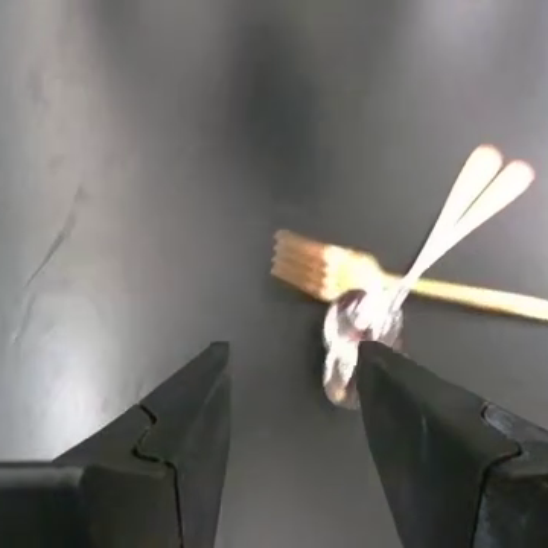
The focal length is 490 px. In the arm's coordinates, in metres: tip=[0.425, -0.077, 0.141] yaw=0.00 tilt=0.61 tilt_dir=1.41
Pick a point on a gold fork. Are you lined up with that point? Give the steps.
Gold fork: pixel (326, 268)
Going straight down, the gripper lands at: (242, 388)
Offset right in the image ~ 0.043 m
Offset up in the image ~ 0.061 m
Image right, in the arm's axes = (cos(yaw), sin(yaw)) = (cos(0.00), sin(0.00)) = (1.000, 0.000)
Image up, in the arm's axes = (-sin(yaw), cos(yaw)) = (0.000, 1.000)
Move = offset right * image right + offset up * image up = 0.043 * (1.000, 0.000) + 0.061 * (0.000, 1.000) = (0.043, 0.061) m
Goal = tip + move = (0.425, -0.077) + (0.043, 0.061) = (0.468, -0.016) m
Distance to move = sqrt(0.043**2 + 0.061**2) = 0.075 m
Lined up (within 0.02 m)? 0.075 >= 0.02, so no
